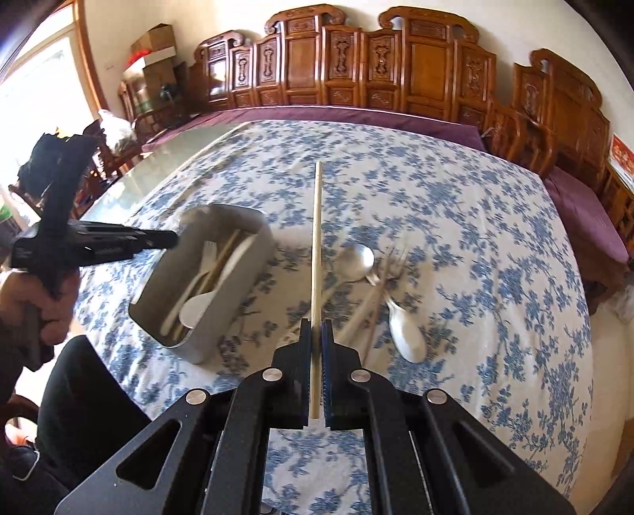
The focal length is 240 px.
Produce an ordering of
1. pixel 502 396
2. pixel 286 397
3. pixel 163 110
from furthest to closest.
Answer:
1. pixel 163 110
2. pixel 502 396
3. pixel 286 397

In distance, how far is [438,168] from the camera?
1.468 ft

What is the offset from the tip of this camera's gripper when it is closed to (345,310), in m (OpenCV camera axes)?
(0.033, 0.013, 0.144)

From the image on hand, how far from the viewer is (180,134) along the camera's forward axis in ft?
2.747

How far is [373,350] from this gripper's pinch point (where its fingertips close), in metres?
0.137

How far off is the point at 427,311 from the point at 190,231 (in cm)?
33.6

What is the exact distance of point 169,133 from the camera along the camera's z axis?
1.268 m

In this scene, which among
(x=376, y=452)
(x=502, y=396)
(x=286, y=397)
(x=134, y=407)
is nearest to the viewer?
(x=376, y=452)

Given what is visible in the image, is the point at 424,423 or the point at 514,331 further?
the point at 514,331

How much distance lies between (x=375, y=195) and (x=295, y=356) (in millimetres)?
361

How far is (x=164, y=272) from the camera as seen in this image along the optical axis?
0.962ft

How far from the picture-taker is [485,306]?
0.826 ft

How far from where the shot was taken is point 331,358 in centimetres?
9.1

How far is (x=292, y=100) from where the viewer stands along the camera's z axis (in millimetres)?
1227

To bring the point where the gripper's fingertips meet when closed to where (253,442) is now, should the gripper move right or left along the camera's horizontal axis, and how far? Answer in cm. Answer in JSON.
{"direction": "left", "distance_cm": 1.7}

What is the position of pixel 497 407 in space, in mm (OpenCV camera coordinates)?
(197, 151, 175)

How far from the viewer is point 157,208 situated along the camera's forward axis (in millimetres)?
467

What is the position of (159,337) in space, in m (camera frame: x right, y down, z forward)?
(-0.206, 0.092, 0.266)

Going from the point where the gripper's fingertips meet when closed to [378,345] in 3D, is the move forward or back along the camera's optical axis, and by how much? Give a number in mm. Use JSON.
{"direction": "forward", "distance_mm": 115}

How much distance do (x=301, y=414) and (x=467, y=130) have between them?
1.253 metres

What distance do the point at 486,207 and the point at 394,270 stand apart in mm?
256

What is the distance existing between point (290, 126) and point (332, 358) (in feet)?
2.417

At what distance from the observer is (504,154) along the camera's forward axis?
0.595 metres

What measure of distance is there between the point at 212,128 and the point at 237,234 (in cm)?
71.1

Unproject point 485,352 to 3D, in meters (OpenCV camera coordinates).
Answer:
(0.194, 0.097, 0.217)

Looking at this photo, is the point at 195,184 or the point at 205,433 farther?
the point at 195,184

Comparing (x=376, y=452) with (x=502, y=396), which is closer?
(x=376, y=452)
